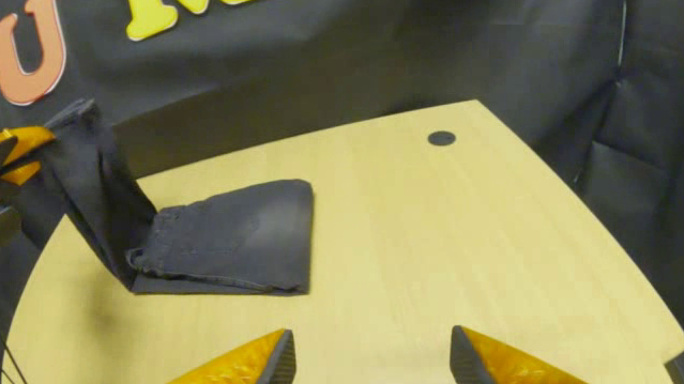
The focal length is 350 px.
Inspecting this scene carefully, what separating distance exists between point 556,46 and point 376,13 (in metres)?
0.421

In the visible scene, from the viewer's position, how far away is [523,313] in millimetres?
315

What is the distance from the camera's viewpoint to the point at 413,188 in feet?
1.748

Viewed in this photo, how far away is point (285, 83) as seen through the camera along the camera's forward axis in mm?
648

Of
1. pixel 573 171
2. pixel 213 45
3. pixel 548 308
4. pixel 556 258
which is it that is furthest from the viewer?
pixel 573 171

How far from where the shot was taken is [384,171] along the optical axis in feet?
1.922

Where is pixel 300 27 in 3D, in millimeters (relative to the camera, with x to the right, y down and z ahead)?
(-81, -338, 556)

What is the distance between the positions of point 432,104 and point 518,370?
738mm

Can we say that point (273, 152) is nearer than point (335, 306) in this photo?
No

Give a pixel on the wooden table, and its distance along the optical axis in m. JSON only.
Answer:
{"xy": [434, 262], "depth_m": 0.407}

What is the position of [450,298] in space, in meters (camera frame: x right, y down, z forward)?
(0.121, 0.139, 0.360)

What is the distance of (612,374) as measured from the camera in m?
0.217

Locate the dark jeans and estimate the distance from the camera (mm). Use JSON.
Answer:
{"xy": [230, 235], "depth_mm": 480}

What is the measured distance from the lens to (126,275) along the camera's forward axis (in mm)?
460

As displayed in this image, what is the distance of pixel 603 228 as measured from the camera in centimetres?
36.3

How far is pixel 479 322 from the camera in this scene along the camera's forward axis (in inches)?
12.78

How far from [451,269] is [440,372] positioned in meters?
0.148

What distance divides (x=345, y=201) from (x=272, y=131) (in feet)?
1.010

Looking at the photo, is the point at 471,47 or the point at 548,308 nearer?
the point at 548,308
